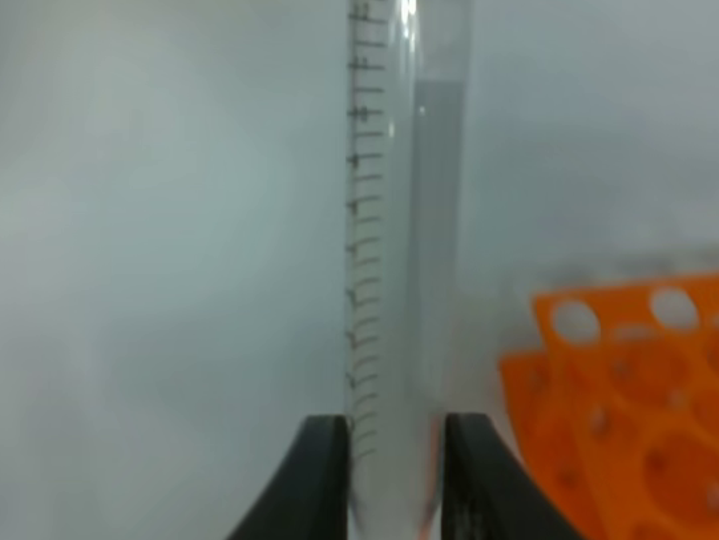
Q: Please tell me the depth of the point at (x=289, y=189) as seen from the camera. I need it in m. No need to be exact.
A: approx. 0.35 metres
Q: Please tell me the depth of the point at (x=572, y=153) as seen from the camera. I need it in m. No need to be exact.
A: approx. 0.38 metres
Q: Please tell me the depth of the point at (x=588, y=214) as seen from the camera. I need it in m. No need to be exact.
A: approx. 0.36 metres
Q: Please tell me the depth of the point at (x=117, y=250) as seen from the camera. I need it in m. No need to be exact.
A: approx. 0.32 metres
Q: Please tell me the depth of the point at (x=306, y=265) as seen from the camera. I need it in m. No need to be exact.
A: approx. 0.33 metres
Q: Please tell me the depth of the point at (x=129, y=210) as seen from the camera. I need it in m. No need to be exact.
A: approx. 0.33 metres
